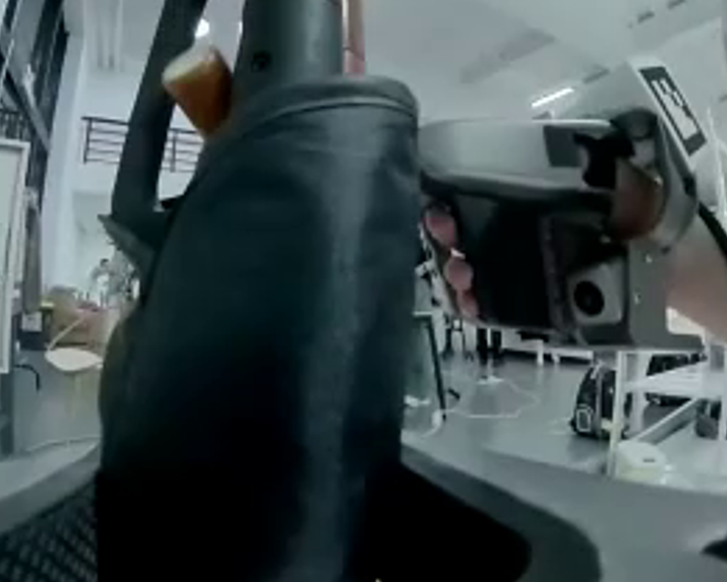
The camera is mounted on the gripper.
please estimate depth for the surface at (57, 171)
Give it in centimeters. The camera is 433 centimeters from the surface at (57, 171).
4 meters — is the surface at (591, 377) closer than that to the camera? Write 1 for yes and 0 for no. 1
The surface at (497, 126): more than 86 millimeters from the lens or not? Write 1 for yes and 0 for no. 1
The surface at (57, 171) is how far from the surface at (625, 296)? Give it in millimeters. ~5980 millimeters
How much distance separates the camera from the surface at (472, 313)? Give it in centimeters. 22 centimeters or so.
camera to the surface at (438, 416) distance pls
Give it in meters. 3.13 meters.
